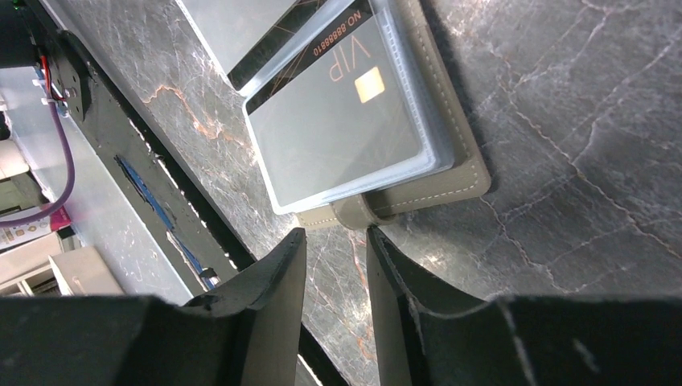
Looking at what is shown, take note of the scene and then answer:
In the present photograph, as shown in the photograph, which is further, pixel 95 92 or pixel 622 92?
pixel 95 92

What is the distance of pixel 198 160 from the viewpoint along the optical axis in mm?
250

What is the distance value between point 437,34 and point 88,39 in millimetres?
323

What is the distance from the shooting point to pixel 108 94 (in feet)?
1.025

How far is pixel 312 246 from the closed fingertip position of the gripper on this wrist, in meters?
0.053

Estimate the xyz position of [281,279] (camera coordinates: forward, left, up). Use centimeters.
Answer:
(8.9, 1.5, -2.2)

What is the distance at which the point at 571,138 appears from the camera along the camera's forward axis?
0.099 meters

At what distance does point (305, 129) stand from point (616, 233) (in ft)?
0.360

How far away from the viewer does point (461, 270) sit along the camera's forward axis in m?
0.140

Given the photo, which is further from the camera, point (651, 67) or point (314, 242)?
point (314, 242)

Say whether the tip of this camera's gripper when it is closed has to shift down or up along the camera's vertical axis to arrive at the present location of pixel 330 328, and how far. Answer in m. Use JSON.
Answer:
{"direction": "down", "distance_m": 0.068}

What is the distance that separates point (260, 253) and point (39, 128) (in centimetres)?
53.7

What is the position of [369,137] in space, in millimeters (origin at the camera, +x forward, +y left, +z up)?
(121, -11, 20)

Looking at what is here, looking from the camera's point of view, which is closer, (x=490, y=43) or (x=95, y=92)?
(x=490, y=43)

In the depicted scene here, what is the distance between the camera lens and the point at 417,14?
11.1 centimetres

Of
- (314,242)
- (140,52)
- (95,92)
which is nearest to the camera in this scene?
(314,242)

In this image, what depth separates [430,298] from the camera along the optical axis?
2.97 inches

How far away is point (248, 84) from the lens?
0.156 m

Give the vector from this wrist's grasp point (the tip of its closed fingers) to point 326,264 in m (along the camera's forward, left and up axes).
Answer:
(0.047, 0.006, -0.022)

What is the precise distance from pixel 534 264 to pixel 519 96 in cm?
5.8

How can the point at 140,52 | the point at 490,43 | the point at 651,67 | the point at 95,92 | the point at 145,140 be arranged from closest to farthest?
the point at 651,67, the point at 490,43, the point at 140,52, the point at 145,140, the point at 95,92

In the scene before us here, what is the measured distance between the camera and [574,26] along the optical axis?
3.53 inches

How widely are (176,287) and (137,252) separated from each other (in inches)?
3.78

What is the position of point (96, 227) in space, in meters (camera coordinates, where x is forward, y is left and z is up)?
(0.534, 0.376, -0.051)

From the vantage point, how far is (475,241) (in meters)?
0.131

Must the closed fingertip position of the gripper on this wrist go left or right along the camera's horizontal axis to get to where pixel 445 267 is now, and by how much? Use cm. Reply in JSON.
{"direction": "right", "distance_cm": 4.5}

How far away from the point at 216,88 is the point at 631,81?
18.9cm
